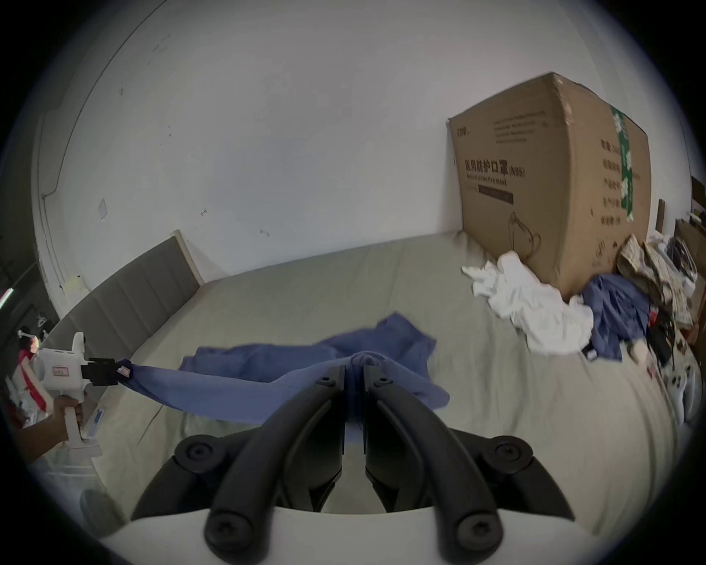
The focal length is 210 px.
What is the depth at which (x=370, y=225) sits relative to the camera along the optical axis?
0.91m

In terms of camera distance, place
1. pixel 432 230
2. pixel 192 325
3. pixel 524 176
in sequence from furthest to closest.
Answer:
pixel 432 230 > pixel 192 325 > pixel 524 176

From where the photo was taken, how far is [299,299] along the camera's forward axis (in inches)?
25.05

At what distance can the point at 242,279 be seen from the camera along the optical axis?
0.96m

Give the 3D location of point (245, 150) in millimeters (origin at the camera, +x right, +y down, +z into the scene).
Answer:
(-496, -610, 758)

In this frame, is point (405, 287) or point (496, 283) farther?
point (405, 287)

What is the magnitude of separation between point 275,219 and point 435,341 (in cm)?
86.5

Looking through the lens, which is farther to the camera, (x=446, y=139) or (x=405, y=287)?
(x=446, y=139)

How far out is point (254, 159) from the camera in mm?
779

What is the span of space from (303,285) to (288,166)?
53.3 cm

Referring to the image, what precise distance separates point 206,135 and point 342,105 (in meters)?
0.69

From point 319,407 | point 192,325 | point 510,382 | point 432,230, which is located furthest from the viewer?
point 432,230

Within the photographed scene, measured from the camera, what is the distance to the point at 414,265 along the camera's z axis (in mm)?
655

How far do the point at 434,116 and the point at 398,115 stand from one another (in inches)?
6.07

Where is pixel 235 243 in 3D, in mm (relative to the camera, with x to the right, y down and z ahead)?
(-627, -213, 1001)

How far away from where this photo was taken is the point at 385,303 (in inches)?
20.41

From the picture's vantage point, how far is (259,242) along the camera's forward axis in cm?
99.0

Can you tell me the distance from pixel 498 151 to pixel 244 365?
838mm

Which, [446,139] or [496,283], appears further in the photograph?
[446,139]

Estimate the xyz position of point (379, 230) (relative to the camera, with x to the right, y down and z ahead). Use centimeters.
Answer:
(12.0, -23.6, 91.3)

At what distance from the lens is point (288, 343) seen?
0.46 metres

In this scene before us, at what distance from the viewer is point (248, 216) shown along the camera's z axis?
3.021 ft

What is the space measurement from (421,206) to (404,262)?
1.079 ft
